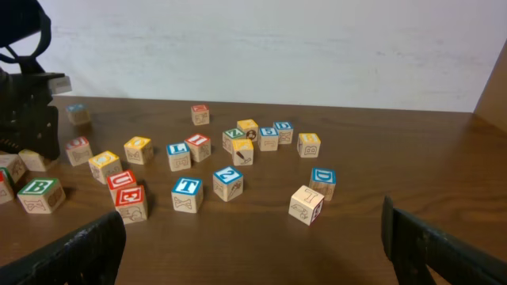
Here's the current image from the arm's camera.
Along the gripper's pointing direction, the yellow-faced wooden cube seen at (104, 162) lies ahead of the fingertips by 0.230 m.
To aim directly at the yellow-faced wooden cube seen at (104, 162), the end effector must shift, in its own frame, down.
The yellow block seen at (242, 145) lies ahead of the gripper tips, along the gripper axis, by 0.290 m.
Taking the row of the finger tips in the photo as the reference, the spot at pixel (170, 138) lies above it.
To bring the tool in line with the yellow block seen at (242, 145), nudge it left.
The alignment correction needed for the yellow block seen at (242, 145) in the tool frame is 0.016 m left and 0.101 m down.
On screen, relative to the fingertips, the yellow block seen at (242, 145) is higher.
